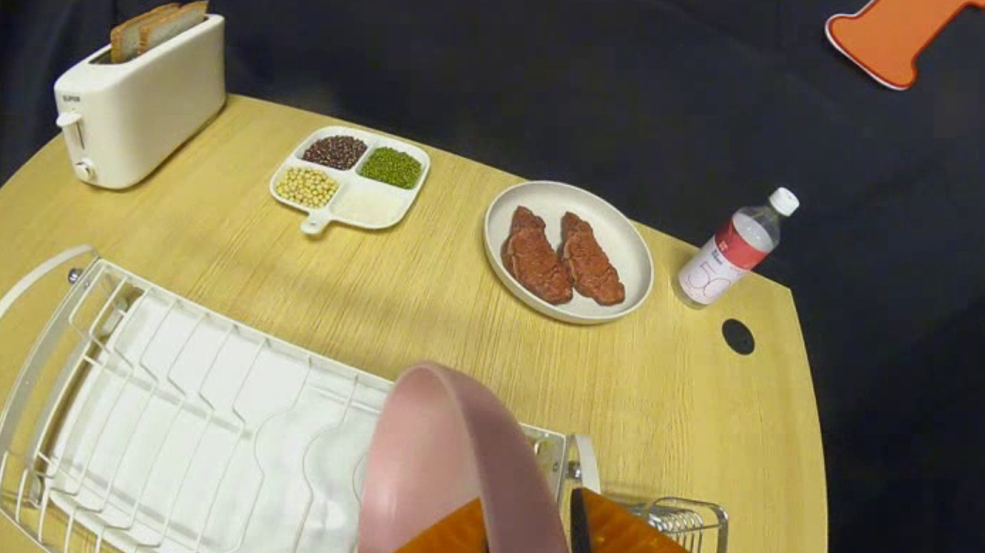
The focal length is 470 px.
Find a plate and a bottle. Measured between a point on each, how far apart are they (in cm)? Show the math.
Plate: pixel (553, 198), depth ≈ 53.9 cm
Bottle: pixel (729, 255), depth ≈ 45.2 cm
Offset across the image ≈ 19.9 cm
Depth offset = 53.9 - 45.2 = 8.7 cm
Total distance = √(offset across the image² + depth offset²) = √(19.9² + 8.7²) = 21.7 cm
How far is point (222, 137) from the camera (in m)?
0.444
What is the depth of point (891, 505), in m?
0.549
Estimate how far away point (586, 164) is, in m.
0.591
